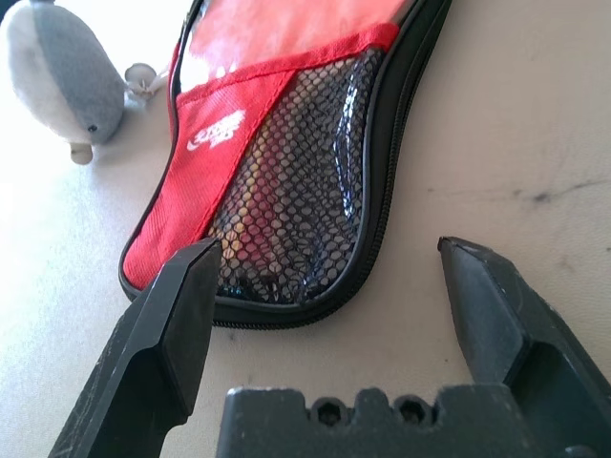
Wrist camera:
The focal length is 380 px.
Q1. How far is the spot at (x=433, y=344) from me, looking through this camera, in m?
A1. 0.119 m.

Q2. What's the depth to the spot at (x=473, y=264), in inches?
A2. 4.0 in.

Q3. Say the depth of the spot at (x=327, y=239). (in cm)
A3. 13.8 cm.

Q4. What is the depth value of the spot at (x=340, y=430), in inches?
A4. 2.2 in.

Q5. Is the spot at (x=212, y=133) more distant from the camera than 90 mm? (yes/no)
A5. Yes.

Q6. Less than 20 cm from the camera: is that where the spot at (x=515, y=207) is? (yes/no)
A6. Yes.

